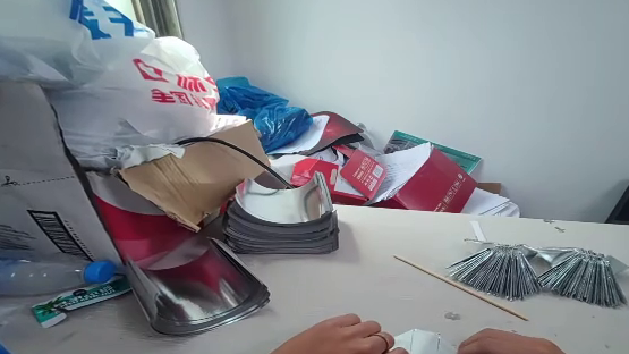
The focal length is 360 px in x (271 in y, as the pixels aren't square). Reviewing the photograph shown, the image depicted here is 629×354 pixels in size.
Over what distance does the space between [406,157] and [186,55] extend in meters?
0.759

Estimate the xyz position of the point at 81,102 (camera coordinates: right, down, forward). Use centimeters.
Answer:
(-22.3, -9.3, 39.5)

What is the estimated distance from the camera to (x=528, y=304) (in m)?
0.381

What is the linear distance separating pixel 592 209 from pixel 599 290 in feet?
3.215

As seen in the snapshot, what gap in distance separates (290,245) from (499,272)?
0.907 feet

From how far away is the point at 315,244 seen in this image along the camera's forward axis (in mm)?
490

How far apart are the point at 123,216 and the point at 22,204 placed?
0.092 m

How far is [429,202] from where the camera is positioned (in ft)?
3.148

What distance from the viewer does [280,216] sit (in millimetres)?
449

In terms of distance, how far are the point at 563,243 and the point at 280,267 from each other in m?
0.432

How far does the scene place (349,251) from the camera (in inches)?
19.59

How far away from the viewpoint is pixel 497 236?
53.2cm

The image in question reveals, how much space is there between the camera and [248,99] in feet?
3.474

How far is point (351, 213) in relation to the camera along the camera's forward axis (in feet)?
2.037

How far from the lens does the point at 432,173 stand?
3.270ft

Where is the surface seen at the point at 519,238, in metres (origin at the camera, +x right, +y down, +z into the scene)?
(0.328, 0.129, 0.526)

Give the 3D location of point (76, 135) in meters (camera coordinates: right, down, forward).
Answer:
(-0.226, -0.050, 0.387)

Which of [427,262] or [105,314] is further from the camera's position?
[427,262]

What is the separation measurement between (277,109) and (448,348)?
34.87 inches
